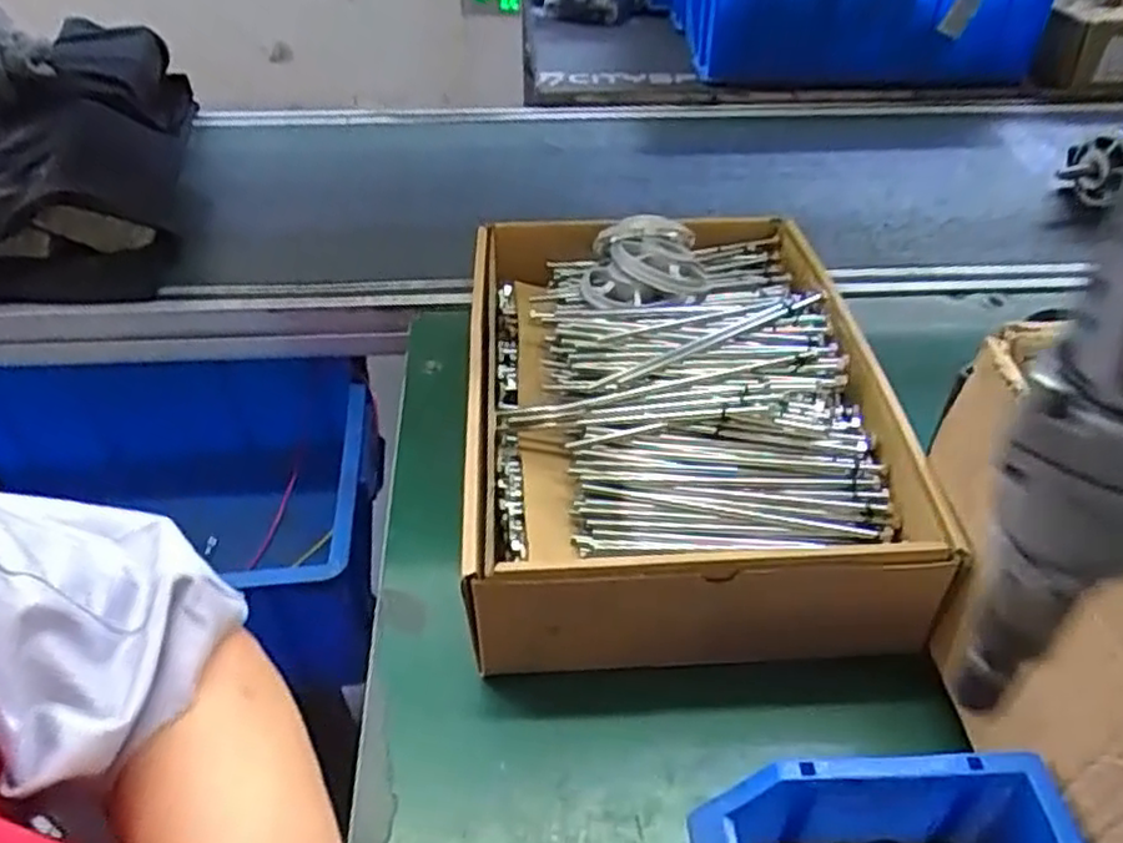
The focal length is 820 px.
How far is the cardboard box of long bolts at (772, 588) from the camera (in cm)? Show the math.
Endpoints: (460, 534), (964, 534)
True span: about 36.3 cm
Span in the image = 964 - 460 = 504 px
Distance from the camera = focal length * true span / span in the image = 820 * 36.3 / 504 = 59.1 cm
